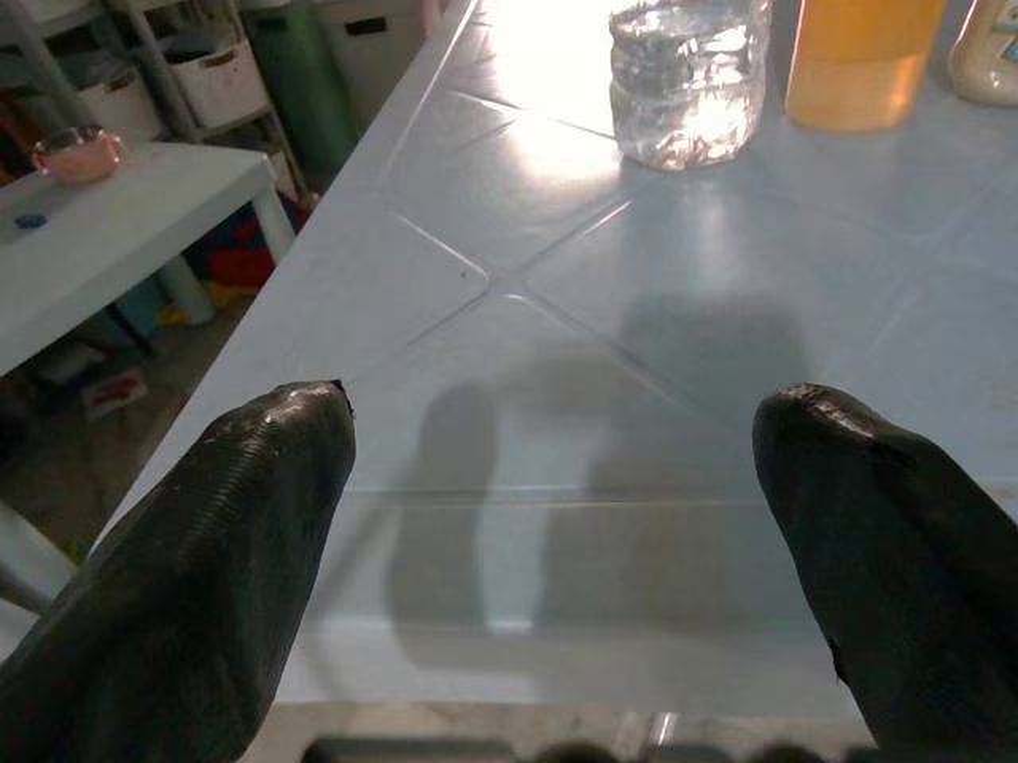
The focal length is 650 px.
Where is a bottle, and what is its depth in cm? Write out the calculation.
Location: (687, 56)
Opposite edges: (611, 85), (764, 85)
Span in pixels = 764 - 611 = 153 px
True span ~ 5.7 cm
Distance from the camera = focal length * true span / span in pixels = 650 * 5.7 / 153 = 24.2 cm
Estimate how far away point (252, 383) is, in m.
0.194
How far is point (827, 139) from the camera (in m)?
0.257
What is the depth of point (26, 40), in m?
1.118
